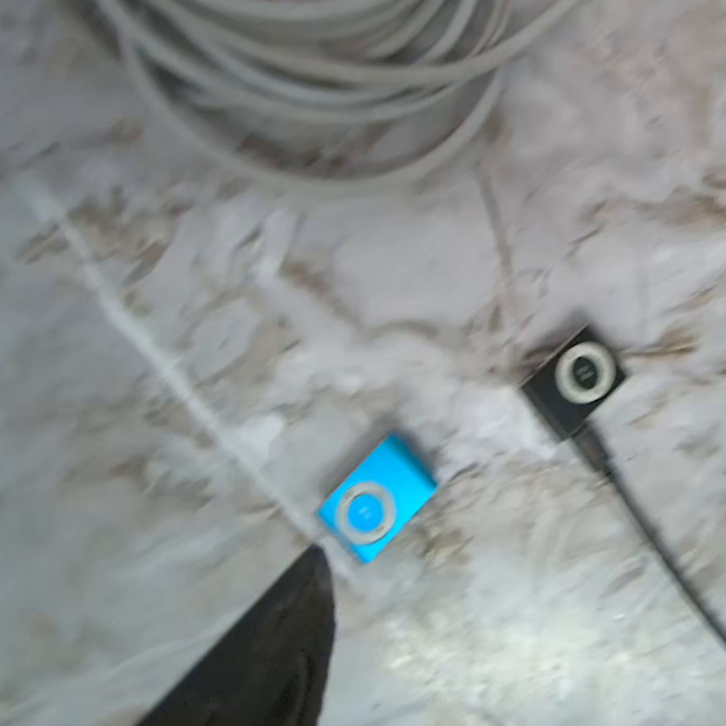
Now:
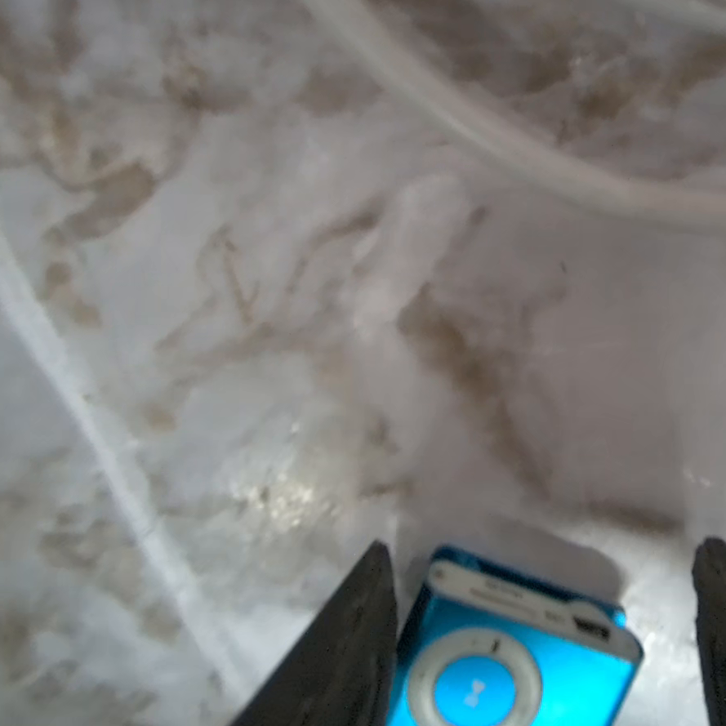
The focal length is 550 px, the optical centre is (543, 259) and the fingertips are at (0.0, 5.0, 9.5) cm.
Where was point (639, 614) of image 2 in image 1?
[424, 368]
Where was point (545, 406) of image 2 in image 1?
[350, 288]
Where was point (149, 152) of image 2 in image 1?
[160, 236]
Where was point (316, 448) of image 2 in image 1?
[256, 337]
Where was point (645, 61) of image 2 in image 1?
[350, 141]
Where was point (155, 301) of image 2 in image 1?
[174, 295]
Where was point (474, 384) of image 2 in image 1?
[317, 289]
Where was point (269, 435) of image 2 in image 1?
[235, 338]
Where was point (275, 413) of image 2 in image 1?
[235, 327]
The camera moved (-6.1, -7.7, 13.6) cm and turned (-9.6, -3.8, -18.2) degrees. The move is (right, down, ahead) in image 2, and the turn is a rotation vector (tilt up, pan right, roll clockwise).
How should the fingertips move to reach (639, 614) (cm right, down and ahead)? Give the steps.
In image 1: (424, 368)
Lens distortion: small
With the camera's turn undone = (424, 368) rotated by (9.6, 3.8, 18.2) degrees = (450, 240)
Disparity in y = 240 - 614 = -374 px
Pixels from centre = 240 - 259 = -19 px
Depth = (focal length * move down - pixels from centre * move ahead) / disparity = (550 * (-7.7) - (-19) * 13.6) / (-374) = (-4235 - (-258.4)) / (-374) = -3976.6 / (-374) = 10.6 cm
Right of the camera: about 1.9 cm
Down from the camera: about 6.4 cm
From the fingertips = (right, down, depth) - fingertips = (1.9, 6.4, 10.6) - (0.0, 5.0, 9.5) = (1.9, 1.4, 1.1) cm
Between the fingers? maybe
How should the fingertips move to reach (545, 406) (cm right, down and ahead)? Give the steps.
In image 1: (350, 288)
Lens distortion: small
With the camera's turn undone = (350, 288) rotated by (9.6, 3.8, 18.2) degrees = (402, 142)
Disparity in y = 142 - 406 = -264 px
Pixels from centre = 142 - 259 = -117 px
Depth = (focal length * move down - pixels from centre * move ahead) / disparity = (550 * (-7.7) - (-117) * 13.6) / (-264) = (-4235 - (-1591.2)) / (-264) = -2643.8 / (-264) = 10.0 cm
Right of the camera: about 0.0 cm
Down from the camera: about 2.5 cm
From the fingertips = (right, down, depth) - fingertips = (0.0, 2.5, 10.0) - (0.0, 5.0, 9.5) = (0.0, -2.5, 0.5) cm
Between the fingers? no
